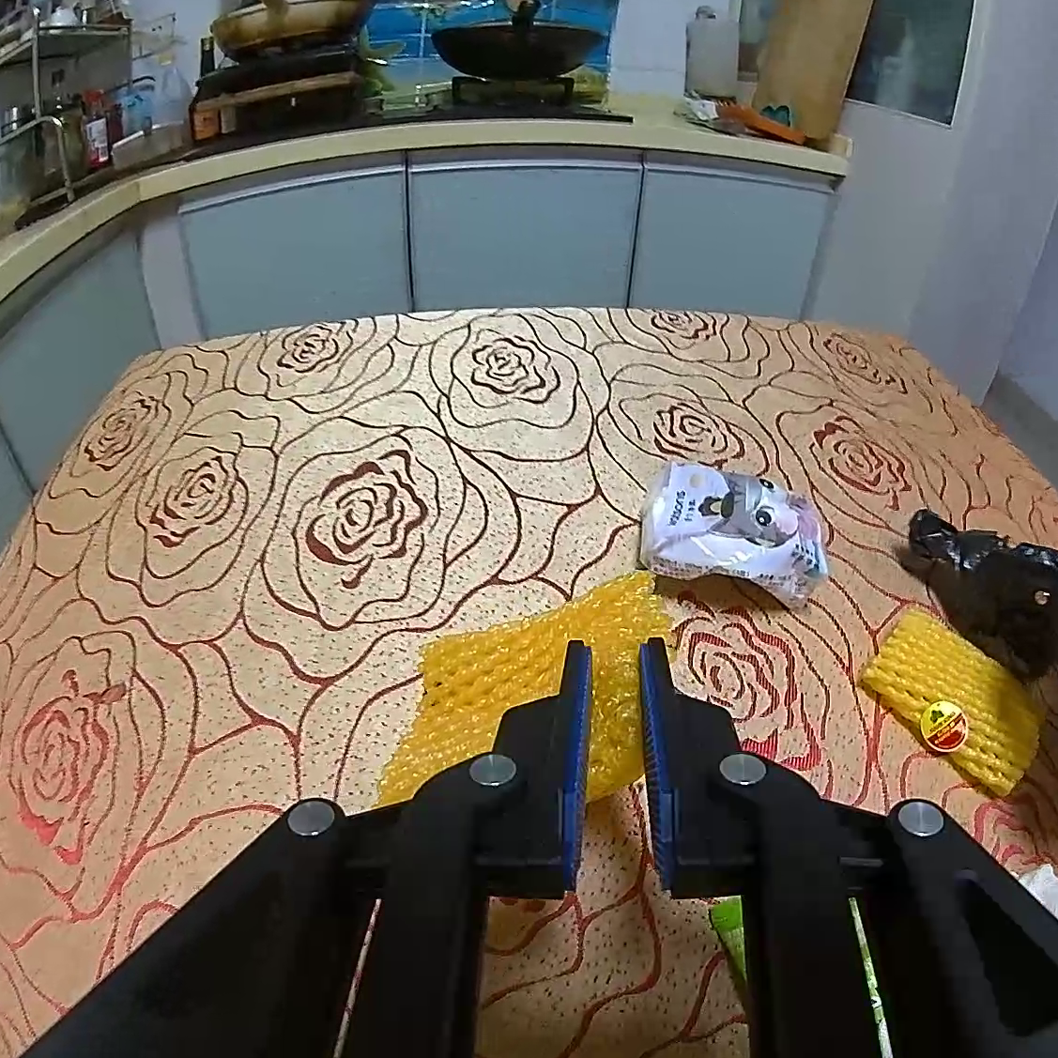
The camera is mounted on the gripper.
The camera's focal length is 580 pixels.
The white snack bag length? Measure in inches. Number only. 2.8
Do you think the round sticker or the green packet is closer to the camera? green packet
